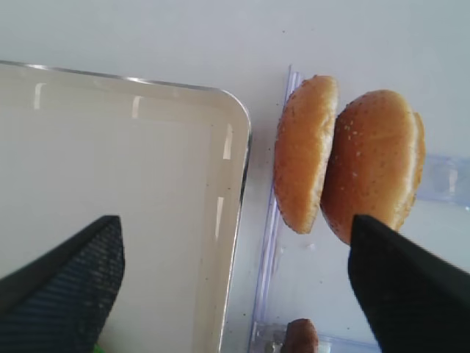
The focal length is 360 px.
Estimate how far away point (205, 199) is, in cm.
27.6
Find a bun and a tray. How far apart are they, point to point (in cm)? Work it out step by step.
Bun: at (302, 147), depth ≈ 17.6 cm
Tray: at (149, 152), depth ≈ 27.6 cm
Difference across the image ≈ 10.0 cm
Depth difference = 27.6 - 17.6 = 10.0 cm
Straight-line distance = √(difference across the image² + depth difference²) = √(10.0² + 10.0²) = 14.1 cm
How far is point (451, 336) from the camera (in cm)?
6.9
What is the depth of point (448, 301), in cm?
7.0
